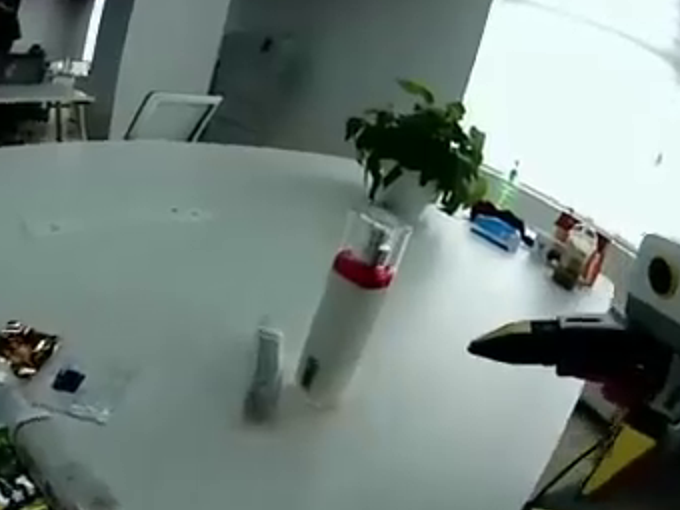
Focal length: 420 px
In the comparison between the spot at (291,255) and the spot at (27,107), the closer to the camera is the spot at (291,255).
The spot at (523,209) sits 237 cm from the camera.
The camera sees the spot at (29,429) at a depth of 18 cm.
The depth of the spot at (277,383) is 31 cm.
